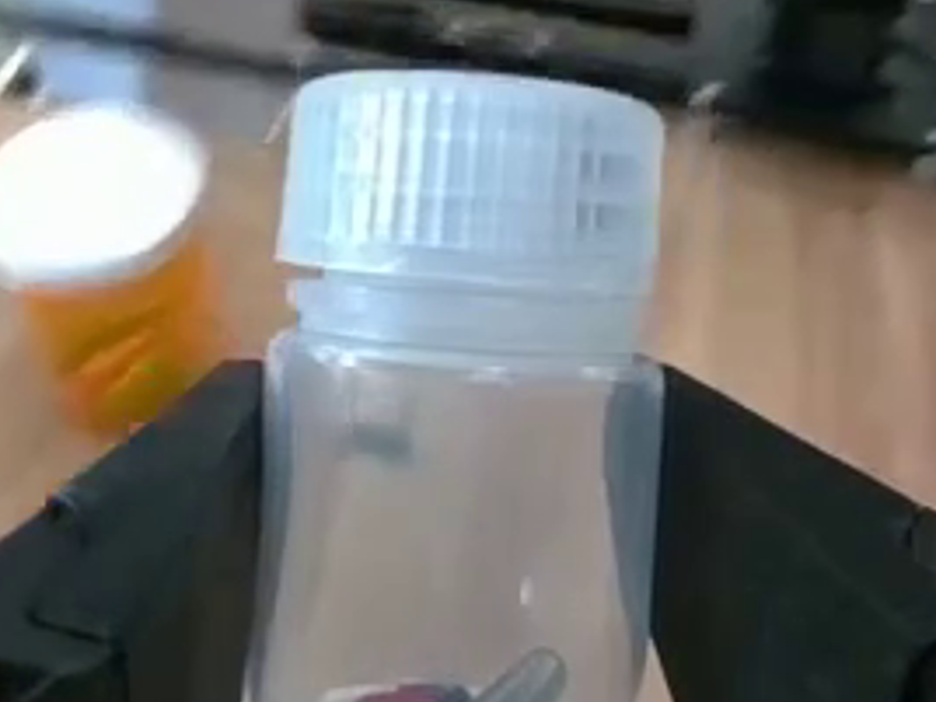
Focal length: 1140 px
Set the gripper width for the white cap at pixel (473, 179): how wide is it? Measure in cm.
Approximately 1.7 cm.
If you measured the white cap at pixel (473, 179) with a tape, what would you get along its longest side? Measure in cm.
Approximately 3.2 cm.
